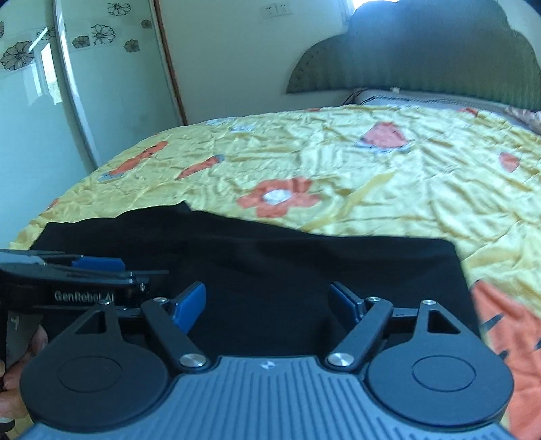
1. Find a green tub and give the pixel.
This photo doesn't show any green tub.
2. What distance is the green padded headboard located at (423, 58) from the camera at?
0.966 meters.
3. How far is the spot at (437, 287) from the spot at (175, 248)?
0.255 meters.
